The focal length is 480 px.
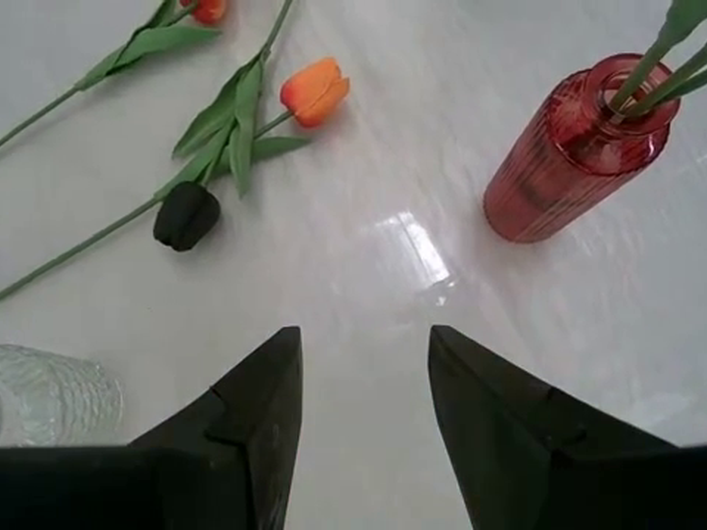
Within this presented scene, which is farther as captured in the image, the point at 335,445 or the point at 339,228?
the point at 339,228

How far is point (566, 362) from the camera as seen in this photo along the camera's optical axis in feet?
0.954

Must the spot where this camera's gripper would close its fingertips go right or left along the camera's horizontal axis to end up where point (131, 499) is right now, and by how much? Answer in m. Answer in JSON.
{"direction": "left", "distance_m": 0.020}

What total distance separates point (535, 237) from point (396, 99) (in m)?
0.132

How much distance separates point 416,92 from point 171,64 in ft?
0.595

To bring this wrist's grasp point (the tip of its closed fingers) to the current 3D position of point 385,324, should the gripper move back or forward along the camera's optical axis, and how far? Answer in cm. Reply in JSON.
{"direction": "forward", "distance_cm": 19.0}

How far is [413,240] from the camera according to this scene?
1.021ft

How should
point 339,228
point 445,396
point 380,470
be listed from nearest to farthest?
point 445,396 → point 380,470 → point 339,228

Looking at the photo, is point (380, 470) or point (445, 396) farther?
point (380, 470)

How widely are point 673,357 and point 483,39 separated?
0.784 ft

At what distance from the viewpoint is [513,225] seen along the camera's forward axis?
0.292 m

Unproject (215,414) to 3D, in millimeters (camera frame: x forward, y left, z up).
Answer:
(64, 19, -21)

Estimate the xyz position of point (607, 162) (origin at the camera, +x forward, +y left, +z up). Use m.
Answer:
(0.207, -0.106, 0.043)

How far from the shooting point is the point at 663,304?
0.973 feet

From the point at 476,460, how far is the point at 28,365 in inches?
8.98

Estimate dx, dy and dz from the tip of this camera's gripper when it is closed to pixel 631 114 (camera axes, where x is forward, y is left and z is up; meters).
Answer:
(0.084, -0.105, 0.078)

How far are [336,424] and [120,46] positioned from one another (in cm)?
31.9

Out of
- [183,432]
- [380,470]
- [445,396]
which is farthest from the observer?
[380,470]

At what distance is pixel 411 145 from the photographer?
1.071ft

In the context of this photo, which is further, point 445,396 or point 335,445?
point 335,445

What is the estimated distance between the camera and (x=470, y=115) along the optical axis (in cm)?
32.9

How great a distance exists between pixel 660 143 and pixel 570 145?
0.033 metres

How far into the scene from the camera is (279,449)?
0.076m

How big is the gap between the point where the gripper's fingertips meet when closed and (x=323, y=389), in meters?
0.192

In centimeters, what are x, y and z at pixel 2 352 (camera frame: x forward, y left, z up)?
(22.1, 17.2, -4.3)

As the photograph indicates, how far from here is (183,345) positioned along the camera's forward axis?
0.301 metres

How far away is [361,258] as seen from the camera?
1.016 feet
